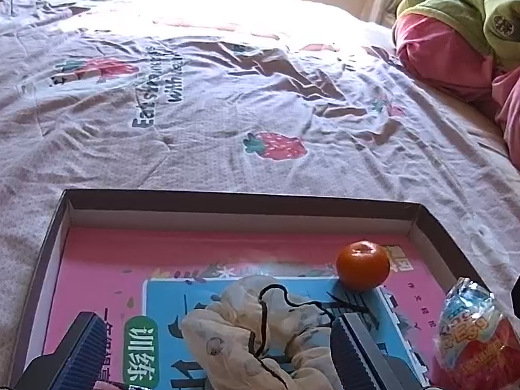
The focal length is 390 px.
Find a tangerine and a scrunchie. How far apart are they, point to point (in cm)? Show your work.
Tangerine: at (362, 265), depth ≈ 25.6 cm
Scrunchie: at (260, 364), depth ≈ 14.3 cm
Difference across the image ≈ 8.5 cm
Depth difference = 25.6 - 14.3 = 11.3 cm
Straight-line distance = sqrt(difference across the image^2 + depth difference^2) = sqrt(8.5^2 + 11.3^2) = 14.1 cm
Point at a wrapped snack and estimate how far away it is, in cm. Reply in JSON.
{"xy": [475, 337], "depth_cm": 18.4}
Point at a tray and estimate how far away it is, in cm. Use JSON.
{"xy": [41, 282], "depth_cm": 21.0}
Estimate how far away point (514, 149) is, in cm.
57.5
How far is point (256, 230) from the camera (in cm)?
30.3
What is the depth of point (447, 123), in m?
0.543
